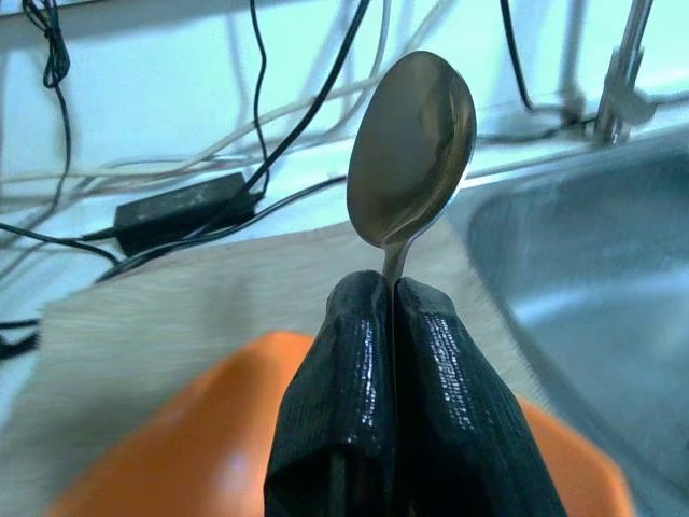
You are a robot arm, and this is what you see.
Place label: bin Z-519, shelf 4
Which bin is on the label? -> Bin Z-519
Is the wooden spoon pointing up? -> The spoon is pointing up, but it is metal rather than wooden.
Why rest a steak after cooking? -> Resting helps the meat keep more of its juices when it is cut.
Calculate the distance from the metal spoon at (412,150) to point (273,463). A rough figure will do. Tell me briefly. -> I get 9 cm.
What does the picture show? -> A black gripper holds a metal spoon upright above an orange object on a beige cloth, beside a metal sink, with cables and a black power adapter behind.
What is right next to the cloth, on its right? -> A metal sink
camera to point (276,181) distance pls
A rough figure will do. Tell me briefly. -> Roughly 47 cm.
